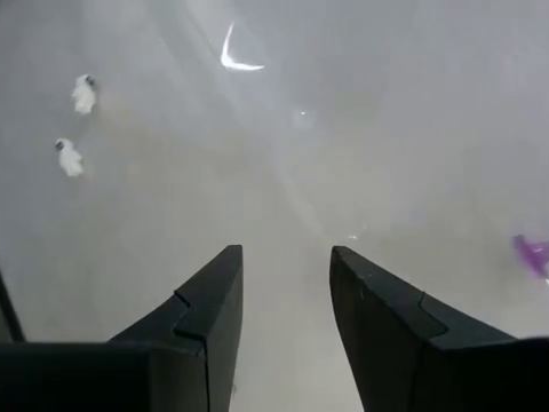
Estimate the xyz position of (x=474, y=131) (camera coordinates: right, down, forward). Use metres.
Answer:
(0.112, -0.042, 0.214)

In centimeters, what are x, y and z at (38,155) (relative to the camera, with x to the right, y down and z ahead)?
(-21.9, -4.7, 33.6)

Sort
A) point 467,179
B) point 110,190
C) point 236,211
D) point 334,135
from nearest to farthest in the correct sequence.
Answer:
point 467,179 → point 334,135 → point 236,211 → point 110,190

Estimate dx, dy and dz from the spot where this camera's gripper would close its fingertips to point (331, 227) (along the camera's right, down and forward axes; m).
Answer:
(0.029, -0.005, 0.128)

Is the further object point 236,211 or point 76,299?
point 76,299

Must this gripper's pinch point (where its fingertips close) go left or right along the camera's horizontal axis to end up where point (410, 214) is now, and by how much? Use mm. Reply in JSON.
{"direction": "right", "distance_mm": 73}

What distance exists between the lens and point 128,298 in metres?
0.288

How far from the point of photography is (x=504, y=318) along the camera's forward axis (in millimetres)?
202

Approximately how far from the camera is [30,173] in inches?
13.31

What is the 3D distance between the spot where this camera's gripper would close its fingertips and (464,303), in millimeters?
144

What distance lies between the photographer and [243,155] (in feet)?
0.862

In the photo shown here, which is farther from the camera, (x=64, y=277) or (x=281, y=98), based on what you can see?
(x=64, y=277)

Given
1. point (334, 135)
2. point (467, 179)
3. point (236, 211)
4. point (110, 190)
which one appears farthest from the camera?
point (110, 190)

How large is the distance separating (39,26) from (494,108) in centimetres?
39.6

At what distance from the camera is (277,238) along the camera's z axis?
0.249 meters

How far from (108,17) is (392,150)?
0.269 metres

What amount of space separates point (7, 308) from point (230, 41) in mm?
313

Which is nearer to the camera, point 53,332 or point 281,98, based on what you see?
point 281,98

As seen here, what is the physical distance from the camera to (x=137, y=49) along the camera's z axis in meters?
0.304

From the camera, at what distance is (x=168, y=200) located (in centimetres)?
28.2

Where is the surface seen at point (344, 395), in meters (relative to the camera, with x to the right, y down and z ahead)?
(0.042, 0.115, 0.227)

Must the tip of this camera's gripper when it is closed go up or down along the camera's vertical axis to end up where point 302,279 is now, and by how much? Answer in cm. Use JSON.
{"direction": "down", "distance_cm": 2.9}

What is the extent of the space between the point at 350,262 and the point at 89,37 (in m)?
0.338

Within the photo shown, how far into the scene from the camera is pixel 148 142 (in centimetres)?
29.3

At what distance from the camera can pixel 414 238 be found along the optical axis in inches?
8.68

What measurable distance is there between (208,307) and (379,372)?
0.124ft

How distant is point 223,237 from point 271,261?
0.130 ft
